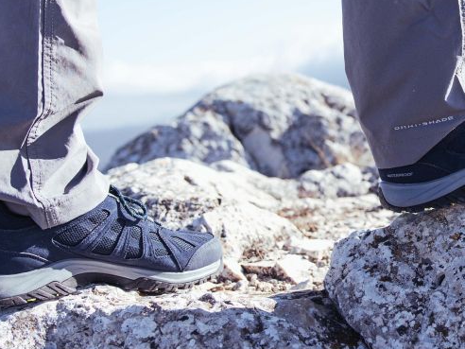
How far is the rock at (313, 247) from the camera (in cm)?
245.3
